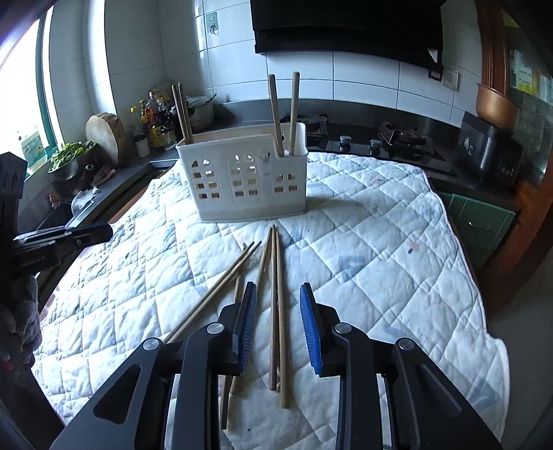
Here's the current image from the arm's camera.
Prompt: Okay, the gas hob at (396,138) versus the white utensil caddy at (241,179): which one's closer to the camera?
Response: white utensil caddy

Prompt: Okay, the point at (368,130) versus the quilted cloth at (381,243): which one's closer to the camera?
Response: quilted cloth at (381,243)

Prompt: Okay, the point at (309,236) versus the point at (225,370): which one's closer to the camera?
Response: point at (225,370)

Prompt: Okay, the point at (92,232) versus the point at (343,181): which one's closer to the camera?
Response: point at (92,232)

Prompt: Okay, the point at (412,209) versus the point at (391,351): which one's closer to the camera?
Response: point at (391,351)

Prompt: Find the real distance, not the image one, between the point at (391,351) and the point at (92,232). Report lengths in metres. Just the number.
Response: 0.241

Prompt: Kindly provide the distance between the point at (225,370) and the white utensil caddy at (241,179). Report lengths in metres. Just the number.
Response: 0.282

